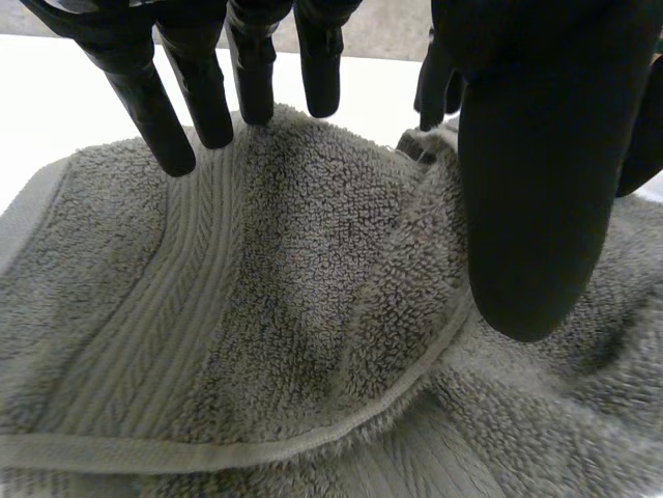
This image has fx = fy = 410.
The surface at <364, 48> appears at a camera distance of 32.3 inches.
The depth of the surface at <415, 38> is 33.9 inches.
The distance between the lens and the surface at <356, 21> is 30.8 inches.
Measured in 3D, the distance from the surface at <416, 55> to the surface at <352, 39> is 6.6 inches.
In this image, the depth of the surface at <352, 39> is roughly 31.4 inches.
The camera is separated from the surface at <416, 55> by 34.7 inches.
